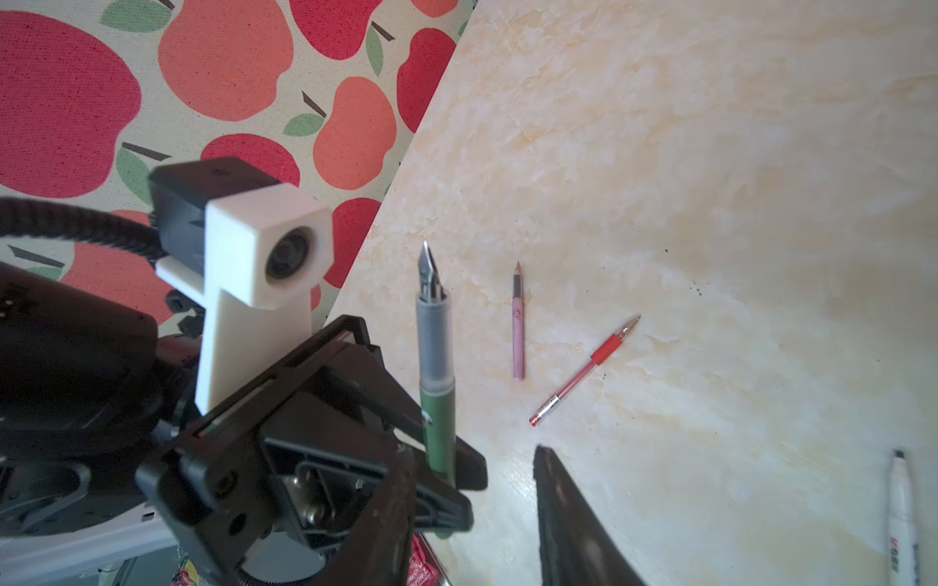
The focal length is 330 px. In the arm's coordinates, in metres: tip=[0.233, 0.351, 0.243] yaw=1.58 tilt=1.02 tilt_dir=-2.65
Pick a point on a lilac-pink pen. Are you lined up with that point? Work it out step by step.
Lilac-pink pen: pixel (519, 289)
Where the gripper would land, going straight down: (642, 436)
Error right in the picture ≈ -0.099 m
Error up in the picture ≈ 0.140 m
Picture right, in the arm's axes = (cos(yaw), sin(yaw)) = (cos(1.58), sin(1.58)) = (-0.009, 1.000)
Picture up, in the arm's axes = (-sin(yaw), cos(yaw)) = (-1.000, -0.009)
Move = error right · picture right + error up · picture up = -0.099 · (-0.009, 1.000) + 0.140 · (-1.000, -0.009) = (-0.139, -0.100) m
New position = tip + move = (0.233, 0.351) + (-0.139, -0.100) = (0.094, 0.251) m
Distance to move = √((-0.139)² + (-0.100)²) = 0.171 m
Lined up (within 0.02 m)? 0.171 ≥ 0.02, so no
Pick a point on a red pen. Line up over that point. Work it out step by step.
Red pen: pixel (613, 343)
Where the gripper would land, going straight down: (642, 436)
Error right in the picture ≈ -0.008 m
Error up in the picture ≈ 0.071 m
Picture right, in the arm's axes = (cos(yaw), sin(yaw)) = (cos(1.58), sin(1.58)) = (-0.009, 1.000)
Picture up, in the arm's axes = (-sin(yaw), cos(yaw)) = (-1.000, -0.009)
Move = error right · picture right + error up · picture up = -0.008 · (-0.009, 1.000) + 0.071 · (-1.000, -0.009) = (-0.071, -0.009) m
New position = tip + move = (0.233, 0.351) + (-0.071, -0.009) = (0.162, 0.342) m
Distance to move = √((-0.071)² + (-0.009)²) = 0.072 m
Lined up before the move (within 0.02 m)? 0.072 ≥ 0.02, so no
